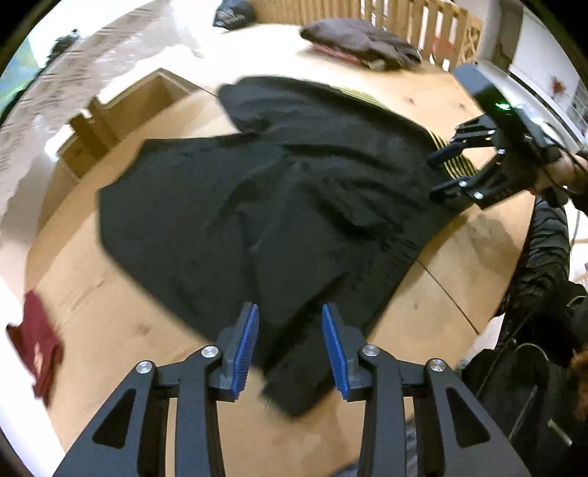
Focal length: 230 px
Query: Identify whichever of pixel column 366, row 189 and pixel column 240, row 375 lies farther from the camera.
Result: Pixel column 366, row 189.
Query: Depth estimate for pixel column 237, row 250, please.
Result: ~223 millimeters.
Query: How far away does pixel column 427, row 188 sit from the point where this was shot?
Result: ~234 millimeters.
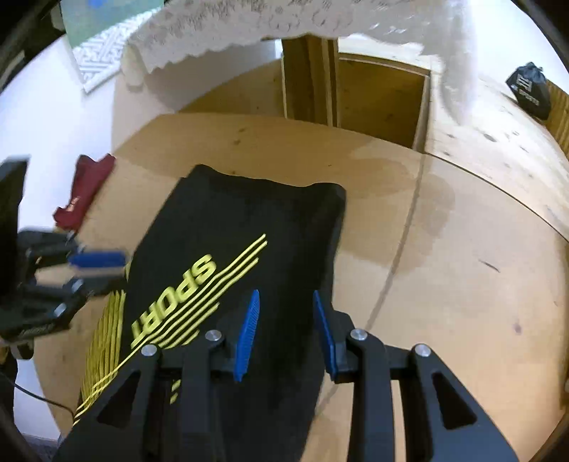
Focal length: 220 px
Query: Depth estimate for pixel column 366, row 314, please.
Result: ~161 millimeters.
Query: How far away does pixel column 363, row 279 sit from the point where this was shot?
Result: ~176 millimeters.
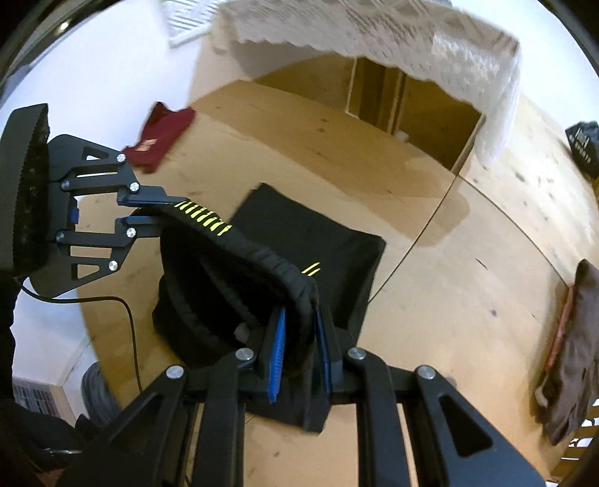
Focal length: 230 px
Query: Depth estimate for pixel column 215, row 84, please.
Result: ~497 millimeters.
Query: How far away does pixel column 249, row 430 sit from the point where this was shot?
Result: ~179 millimeters.
